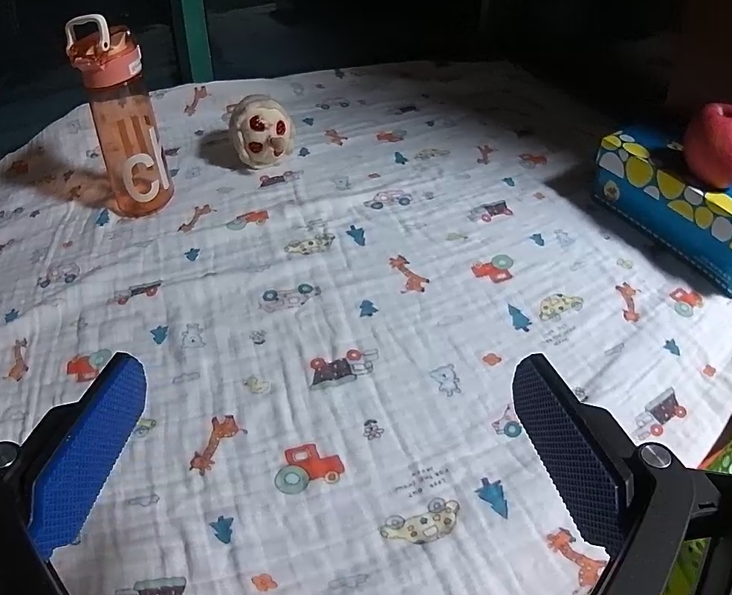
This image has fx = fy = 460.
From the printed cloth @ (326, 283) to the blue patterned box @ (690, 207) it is 0.375 m.
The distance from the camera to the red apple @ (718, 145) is 0.331 m.
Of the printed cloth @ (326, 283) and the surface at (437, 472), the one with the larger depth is the printed cloth @ (326, 283).
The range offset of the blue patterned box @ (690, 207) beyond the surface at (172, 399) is 0.055 m.
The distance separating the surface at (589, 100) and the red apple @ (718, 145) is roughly 0.459 m.
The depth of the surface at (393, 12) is 0.711 m.
